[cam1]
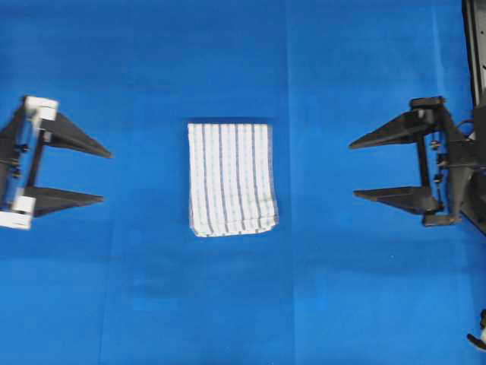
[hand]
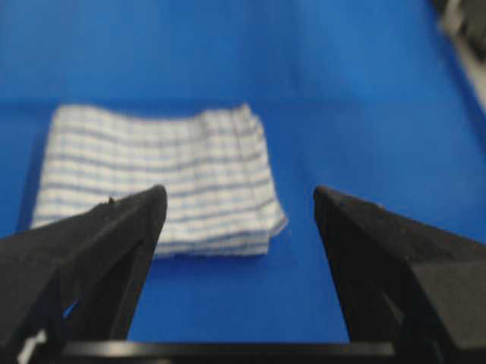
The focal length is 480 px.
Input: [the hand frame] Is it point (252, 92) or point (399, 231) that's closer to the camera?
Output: point (399, 231)
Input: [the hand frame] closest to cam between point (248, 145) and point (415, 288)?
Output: point (415, 288)
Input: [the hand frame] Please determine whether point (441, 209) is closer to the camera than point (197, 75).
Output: yes
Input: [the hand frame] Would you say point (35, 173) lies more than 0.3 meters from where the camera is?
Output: yes
